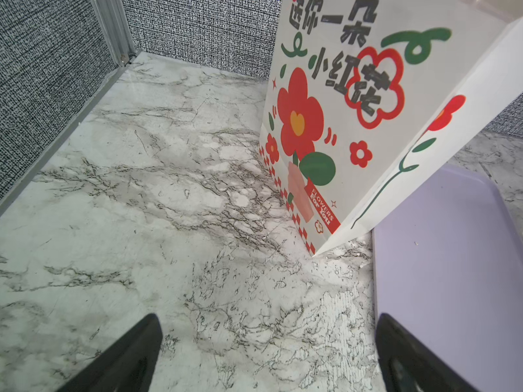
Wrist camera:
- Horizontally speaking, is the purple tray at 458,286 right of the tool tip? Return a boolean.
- true
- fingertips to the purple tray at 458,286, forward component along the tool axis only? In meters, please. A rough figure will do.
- 0.17m
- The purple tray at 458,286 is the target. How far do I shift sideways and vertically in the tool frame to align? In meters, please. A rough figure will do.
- right by 0.29m; down by 0.16m
